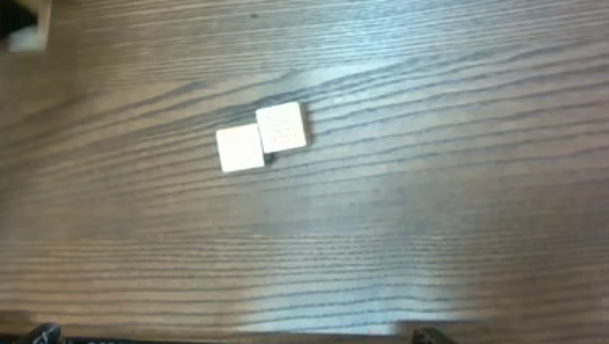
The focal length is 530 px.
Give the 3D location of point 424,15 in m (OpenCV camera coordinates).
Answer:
(0.079, -0.105, 0.366)

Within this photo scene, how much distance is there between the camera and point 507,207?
37.3 cm

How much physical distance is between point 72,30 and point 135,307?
23.2 cm

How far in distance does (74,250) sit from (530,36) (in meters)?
0.376

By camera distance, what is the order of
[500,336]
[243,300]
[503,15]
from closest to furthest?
1. [503,15]
2. [500,336]
3. [243,300]

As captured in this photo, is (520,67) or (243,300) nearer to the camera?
(520,67)

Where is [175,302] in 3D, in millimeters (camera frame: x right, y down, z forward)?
(-104, 105, 416)

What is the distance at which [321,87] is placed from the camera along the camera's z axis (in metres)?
0.381

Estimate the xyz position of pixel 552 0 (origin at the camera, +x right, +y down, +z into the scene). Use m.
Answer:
(0.155, -0.109, 0.354)

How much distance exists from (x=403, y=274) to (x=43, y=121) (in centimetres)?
30.9

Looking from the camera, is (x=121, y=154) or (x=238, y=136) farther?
(x=121, y=154)

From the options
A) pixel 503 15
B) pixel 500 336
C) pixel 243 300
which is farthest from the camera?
pixel 243 300

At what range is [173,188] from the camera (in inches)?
15.98

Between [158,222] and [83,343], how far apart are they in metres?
0.123

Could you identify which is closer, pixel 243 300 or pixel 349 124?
pixel 349 124

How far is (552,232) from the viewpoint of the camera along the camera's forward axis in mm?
370

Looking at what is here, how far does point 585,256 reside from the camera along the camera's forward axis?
1.211 feet

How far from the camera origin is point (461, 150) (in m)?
0.372

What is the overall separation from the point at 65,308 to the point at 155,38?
0.792 feet

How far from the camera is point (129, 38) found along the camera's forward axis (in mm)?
397

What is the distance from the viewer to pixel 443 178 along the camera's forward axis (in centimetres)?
37.6

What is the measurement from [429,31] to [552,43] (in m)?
0.076

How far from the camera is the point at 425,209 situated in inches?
14.98
